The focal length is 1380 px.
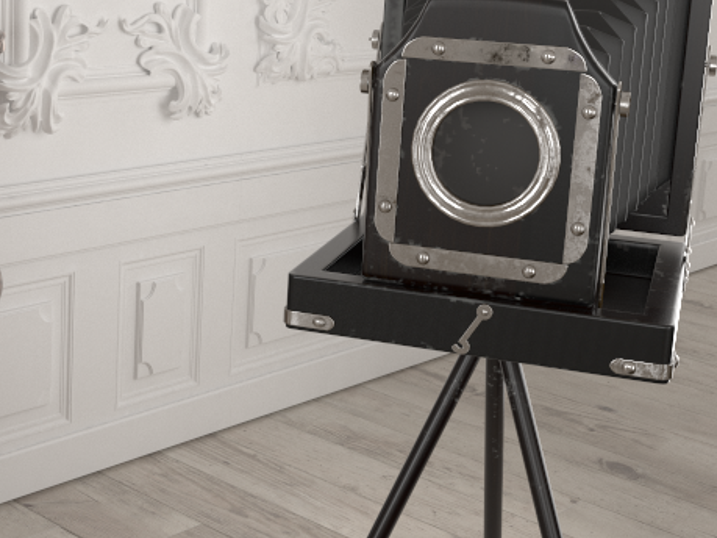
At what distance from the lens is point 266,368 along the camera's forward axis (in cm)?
414

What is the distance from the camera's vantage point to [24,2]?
3.14 m

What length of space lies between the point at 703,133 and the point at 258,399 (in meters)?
2.78

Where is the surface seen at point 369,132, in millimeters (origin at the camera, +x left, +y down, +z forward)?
(-14, -183, 1844)

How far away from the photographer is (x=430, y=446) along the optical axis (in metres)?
2.10

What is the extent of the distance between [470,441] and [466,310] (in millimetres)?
2312

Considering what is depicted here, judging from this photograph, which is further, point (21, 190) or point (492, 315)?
point (21, 190)

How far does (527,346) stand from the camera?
1.83 m

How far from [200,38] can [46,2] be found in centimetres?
51

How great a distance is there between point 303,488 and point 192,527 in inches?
15.2

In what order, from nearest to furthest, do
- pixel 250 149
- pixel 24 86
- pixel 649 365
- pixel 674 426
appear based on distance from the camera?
pixel 649 365
pixel 24 86
pixel 250 149
pixel 674 426

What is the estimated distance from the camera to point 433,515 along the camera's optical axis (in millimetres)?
3600

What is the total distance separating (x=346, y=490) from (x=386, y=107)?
2052mm

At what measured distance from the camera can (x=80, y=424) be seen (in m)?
3.60

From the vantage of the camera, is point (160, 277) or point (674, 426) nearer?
point (160, 277)

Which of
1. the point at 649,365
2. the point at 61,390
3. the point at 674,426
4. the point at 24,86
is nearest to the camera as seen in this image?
the point at 649,365

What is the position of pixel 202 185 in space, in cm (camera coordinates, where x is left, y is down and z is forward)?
(43, -23, 375)

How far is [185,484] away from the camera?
3.66m

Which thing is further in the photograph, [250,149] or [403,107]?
[250,149]

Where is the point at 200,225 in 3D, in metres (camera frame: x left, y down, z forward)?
(0.43, -0.12, 3.77)

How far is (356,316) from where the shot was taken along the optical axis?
188 centimetres

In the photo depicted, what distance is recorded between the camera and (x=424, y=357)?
4744 mm

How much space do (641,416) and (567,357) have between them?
106 inches
